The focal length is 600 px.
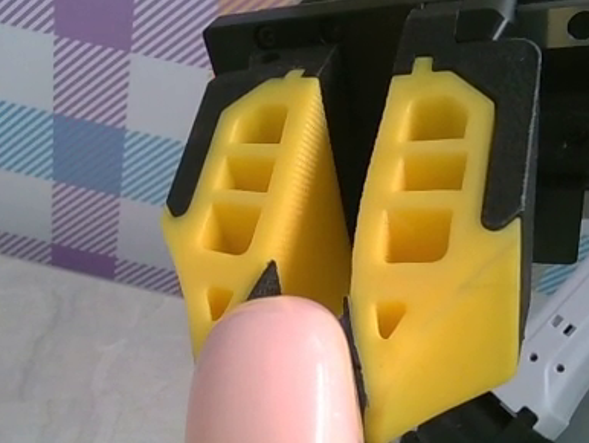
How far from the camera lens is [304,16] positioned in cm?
13.6

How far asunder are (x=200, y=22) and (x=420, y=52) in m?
0.577

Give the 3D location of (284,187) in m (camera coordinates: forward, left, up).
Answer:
(0.109, 0.002, 0.006)

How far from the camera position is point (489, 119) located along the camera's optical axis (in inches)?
3.99

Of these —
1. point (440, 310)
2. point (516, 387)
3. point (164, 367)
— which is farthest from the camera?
point (164, 367)

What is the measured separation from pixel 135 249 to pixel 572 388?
21.61 inches

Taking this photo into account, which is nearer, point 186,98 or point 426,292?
point 426,292

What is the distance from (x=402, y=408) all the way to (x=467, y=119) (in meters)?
0.050

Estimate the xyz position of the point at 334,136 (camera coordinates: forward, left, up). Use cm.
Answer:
(13.2, -0.9, 1.8)

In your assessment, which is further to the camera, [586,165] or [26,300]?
[26,300]

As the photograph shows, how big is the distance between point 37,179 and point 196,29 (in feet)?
0.918

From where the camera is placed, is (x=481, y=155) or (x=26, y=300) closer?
(x=481, y=155)

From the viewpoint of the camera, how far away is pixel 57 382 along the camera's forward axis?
542 millimetres

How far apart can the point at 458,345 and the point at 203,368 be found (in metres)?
0.042

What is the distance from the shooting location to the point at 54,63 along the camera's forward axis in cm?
68.3

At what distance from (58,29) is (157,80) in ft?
0.393

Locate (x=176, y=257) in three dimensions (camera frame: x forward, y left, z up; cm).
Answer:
(10.7, 2.1, -0.7)

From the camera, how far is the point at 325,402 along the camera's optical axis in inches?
2.52

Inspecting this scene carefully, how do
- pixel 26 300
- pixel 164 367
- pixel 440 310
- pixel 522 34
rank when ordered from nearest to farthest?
pixel 440 310 < pixel 522 34 < pixel 164 367 < pixel 26 300

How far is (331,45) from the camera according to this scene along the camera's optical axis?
0.442 ft

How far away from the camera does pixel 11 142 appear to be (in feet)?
2.391

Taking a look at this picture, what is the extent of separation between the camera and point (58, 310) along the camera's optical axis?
2.085 ft

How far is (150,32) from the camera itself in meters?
0.659
